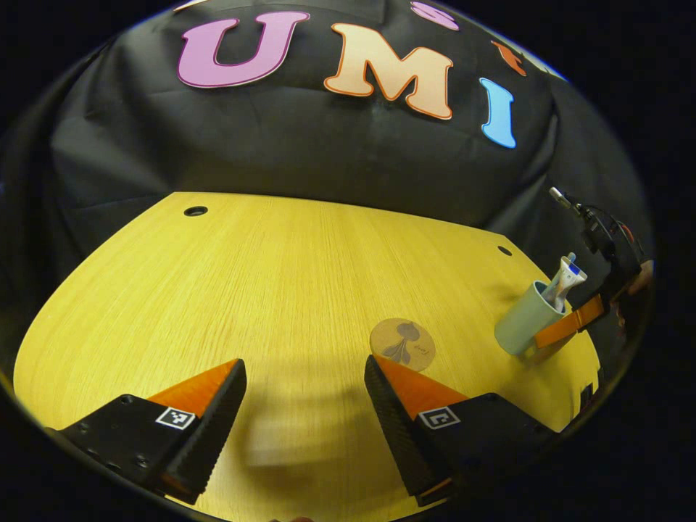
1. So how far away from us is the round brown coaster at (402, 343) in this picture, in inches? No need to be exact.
Looks like 10 inches.
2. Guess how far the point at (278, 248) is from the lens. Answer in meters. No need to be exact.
Roughly 0.35 meters.
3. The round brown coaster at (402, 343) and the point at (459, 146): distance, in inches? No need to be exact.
Straight line: 25 inches.
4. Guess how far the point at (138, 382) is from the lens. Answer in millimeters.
It's about 113 millimeters away.
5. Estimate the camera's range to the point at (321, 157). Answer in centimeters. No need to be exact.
Around 51 centimeters.
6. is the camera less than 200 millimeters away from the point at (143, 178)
no
